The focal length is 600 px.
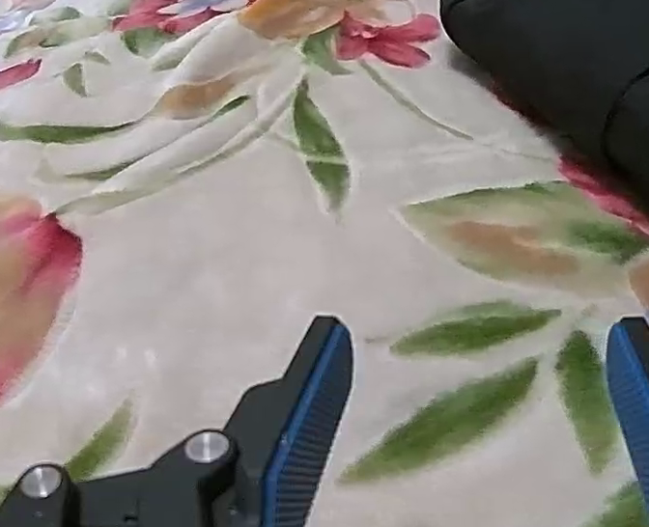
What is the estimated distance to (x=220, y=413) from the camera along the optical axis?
0.211 metres

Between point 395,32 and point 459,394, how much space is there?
350 millimetres

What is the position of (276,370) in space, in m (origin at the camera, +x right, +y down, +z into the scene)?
(-0.019, 0.040, 0.222)

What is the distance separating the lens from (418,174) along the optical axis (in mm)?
311

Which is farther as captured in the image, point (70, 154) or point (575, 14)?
point (70, 154)

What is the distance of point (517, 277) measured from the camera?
0.244m

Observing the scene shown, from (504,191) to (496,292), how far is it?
7.3 cm

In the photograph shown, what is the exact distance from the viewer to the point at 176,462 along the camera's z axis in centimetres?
8.0

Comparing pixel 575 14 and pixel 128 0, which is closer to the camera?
pixel 575 14

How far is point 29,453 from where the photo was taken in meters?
0.205

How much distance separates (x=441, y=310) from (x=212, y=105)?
23.1 cm

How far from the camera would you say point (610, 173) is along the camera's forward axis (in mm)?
284

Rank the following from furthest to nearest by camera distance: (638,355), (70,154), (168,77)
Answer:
(168,77) > (70,154) > (638,355)

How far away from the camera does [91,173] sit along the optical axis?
340mm

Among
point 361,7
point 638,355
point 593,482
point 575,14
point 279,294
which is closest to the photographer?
point 638,355

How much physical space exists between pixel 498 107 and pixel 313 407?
12.08 inches

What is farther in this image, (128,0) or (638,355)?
(128,0)

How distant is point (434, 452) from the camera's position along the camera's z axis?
188mm

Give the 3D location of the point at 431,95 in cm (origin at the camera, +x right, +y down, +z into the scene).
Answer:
(6.8, -11.0, 37.5)

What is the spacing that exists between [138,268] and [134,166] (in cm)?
9.5

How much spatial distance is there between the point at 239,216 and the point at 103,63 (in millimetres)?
268

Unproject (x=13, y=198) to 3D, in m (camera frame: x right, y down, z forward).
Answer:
(-0.193, -0.031, 0.327)

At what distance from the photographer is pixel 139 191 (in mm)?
315
